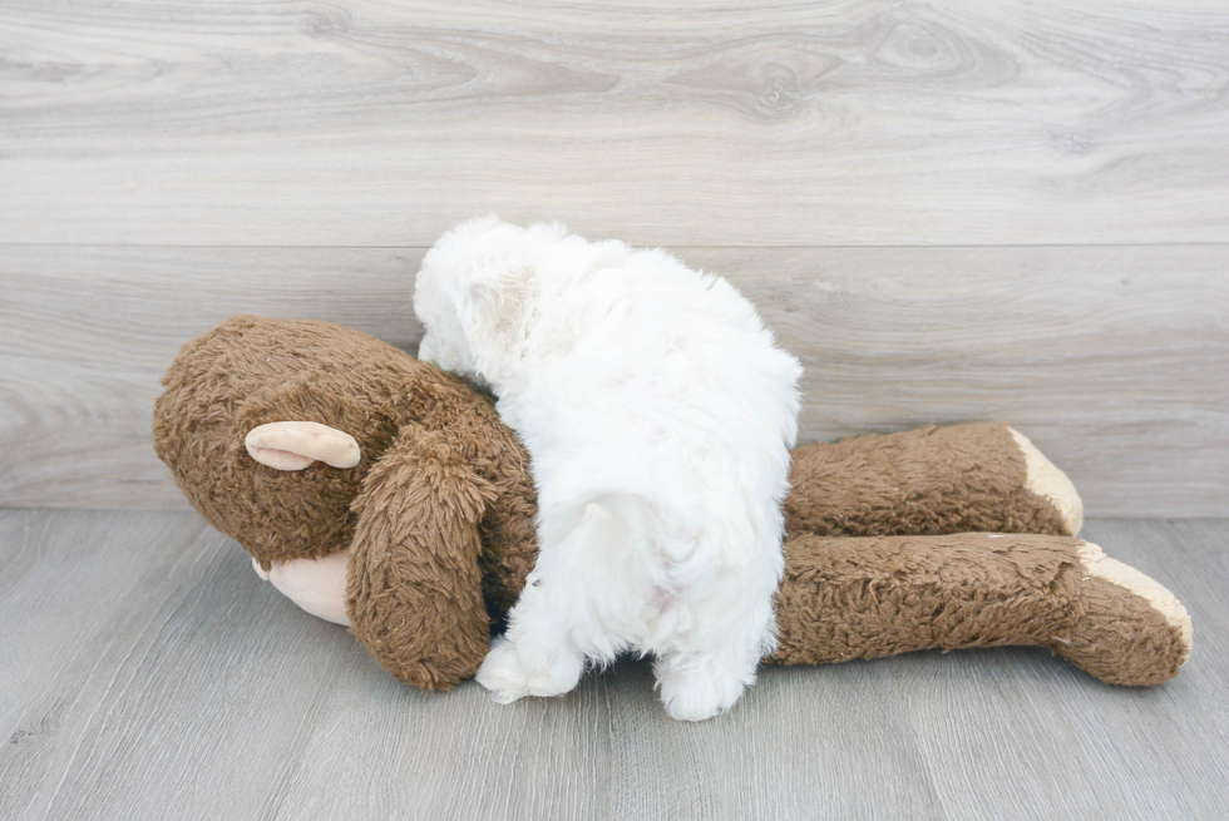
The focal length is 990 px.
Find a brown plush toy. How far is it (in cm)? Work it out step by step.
Position in the image: (462, 520)
Opposite edges: (161, 453), (1184, 611)
Size in the image = √((1184 - 161)² + (611 - 453)²) = 1035 px
Physical size ≈ 63.4 cm
Distance = focal length · physical size / size in the image = 990 · 63.4 / 1035 = 60.6 cm
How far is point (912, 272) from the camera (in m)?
0.705
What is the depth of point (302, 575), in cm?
63.5
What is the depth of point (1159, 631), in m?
0.593
